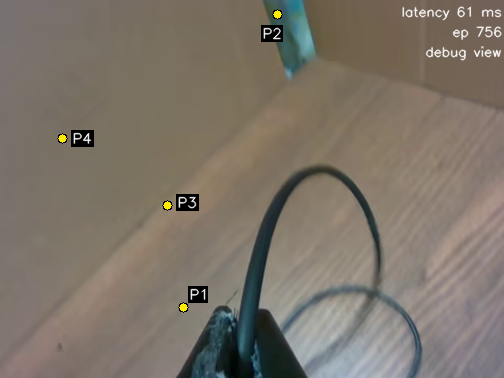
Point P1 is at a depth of 0.487 metres.
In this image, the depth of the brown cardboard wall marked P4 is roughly 0.452 metres.
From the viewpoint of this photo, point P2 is 0.592 metres away.
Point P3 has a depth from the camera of 0.603 metres.
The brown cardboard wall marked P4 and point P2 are 0.377 metres apart.
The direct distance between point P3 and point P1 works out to 0.181 metres.
